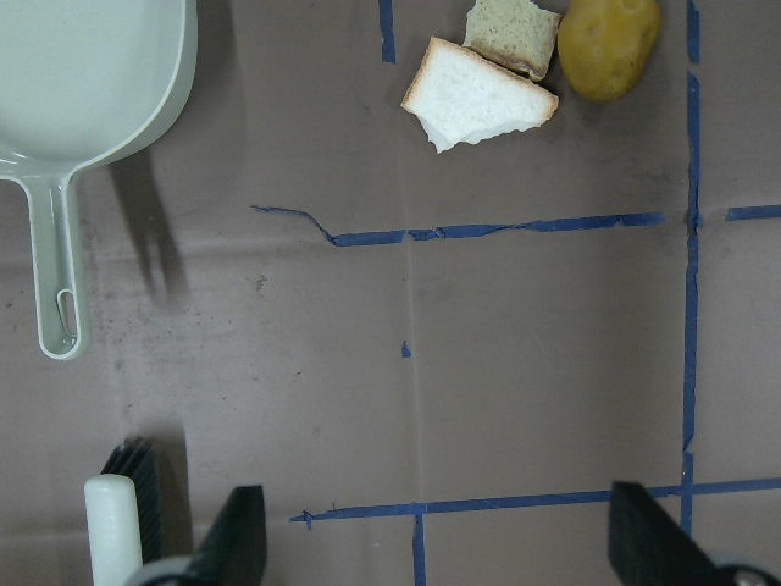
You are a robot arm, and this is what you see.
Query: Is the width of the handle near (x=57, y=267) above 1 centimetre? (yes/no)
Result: Yes.
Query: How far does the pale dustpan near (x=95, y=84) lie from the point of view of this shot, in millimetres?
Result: 441 millimetres.
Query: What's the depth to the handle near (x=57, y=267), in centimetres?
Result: 39 centimetres.
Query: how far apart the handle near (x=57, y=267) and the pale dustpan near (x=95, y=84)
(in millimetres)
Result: 154 millimetres.
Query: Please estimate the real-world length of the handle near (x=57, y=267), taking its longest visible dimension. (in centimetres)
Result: 13 centimetres.
